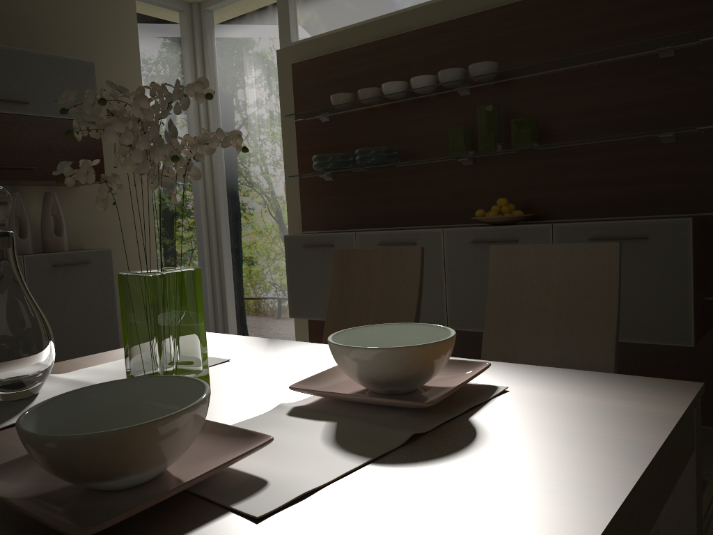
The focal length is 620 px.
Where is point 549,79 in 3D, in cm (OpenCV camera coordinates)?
(104, -101, 333)

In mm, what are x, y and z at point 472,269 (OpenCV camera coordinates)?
(627, 13, 3338)

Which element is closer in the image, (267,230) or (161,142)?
(161,142)

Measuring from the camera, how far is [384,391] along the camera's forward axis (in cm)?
108

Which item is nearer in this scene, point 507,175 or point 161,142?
point 161,142

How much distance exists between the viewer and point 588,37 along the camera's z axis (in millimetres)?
3187

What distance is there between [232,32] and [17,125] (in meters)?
1.99

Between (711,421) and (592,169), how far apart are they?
1.37 metres

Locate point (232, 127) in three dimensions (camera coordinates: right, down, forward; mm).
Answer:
(-1030, -1157, 5119)

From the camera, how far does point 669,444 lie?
0.86 m

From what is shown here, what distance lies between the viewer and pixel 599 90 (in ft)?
10.4

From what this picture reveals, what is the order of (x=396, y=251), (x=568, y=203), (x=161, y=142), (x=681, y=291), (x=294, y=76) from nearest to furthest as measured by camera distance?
(x=161, y=142)
(x=396, y=251)
(x=681, y=291)
(x=568, y=203)
(x=294, y=76)

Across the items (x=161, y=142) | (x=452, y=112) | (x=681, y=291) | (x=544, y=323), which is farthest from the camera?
(x=452, y=112)

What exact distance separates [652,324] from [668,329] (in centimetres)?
7

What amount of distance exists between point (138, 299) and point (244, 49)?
14.0 feet

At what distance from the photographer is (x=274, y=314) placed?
5.02 metres

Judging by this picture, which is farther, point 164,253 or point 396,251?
point 164,253

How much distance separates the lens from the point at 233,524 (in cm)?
67

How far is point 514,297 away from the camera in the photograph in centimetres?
172

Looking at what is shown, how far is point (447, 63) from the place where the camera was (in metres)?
3.69

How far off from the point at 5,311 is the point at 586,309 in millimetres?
1339

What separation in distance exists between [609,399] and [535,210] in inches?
100

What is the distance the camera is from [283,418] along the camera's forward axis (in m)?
1.01
